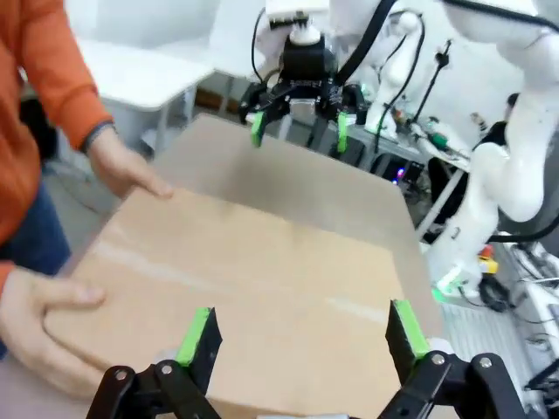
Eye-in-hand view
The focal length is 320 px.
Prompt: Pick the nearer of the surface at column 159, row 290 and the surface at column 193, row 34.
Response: surface at column 159, row 290

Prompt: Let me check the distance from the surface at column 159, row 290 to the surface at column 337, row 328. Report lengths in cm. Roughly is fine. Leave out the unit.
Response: 17

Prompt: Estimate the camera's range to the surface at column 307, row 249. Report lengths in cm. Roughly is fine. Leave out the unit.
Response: 38

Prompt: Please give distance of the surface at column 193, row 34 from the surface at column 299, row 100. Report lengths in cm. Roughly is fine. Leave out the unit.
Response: 247

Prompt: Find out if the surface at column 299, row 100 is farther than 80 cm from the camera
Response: no

